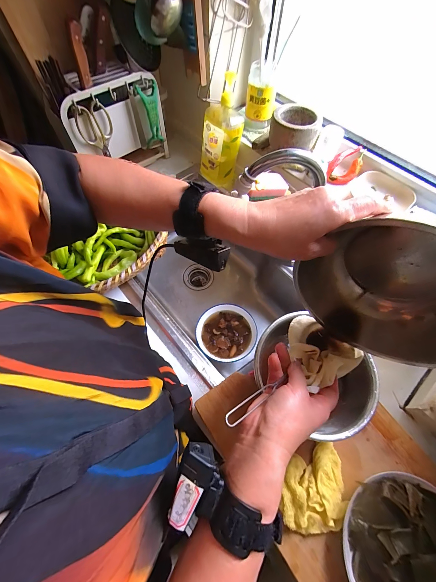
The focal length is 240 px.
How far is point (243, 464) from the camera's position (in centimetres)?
22.9

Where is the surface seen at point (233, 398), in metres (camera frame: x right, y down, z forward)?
(0.031, 0.217, 0.481)

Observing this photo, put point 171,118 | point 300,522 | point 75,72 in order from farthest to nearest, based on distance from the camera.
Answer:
point 171,118 → point 75,72 → point 300,522

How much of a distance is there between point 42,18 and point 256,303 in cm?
93.2

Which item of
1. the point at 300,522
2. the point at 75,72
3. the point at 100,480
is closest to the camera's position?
the point at 100,480

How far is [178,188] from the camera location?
260 mm

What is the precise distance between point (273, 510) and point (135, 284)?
558mm

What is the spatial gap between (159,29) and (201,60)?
0.499 ft

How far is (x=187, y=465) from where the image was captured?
228mm

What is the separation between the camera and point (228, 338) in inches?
27.36

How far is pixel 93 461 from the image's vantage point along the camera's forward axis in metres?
0.17

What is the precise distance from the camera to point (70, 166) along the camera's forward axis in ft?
0.81

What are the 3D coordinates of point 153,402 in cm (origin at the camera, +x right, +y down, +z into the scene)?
(-7.3, 12.5, 26.5)

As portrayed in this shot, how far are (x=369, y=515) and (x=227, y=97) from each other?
93.5 cm

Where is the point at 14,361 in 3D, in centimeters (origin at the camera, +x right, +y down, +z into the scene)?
(-13.4, 4.7, 15.6)

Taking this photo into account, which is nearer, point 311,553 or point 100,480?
point 100,480

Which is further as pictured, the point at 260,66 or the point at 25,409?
the point at 260,66

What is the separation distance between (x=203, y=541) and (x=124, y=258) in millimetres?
573

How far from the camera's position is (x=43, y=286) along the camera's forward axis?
23.0 centimetres

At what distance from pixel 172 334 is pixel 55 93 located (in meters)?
0.67

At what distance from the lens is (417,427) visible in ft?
1.63

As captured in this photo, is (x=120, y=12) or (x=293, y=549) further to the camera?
(x=120, y=12)

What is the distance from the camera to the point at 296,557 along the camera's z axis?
0.38 m
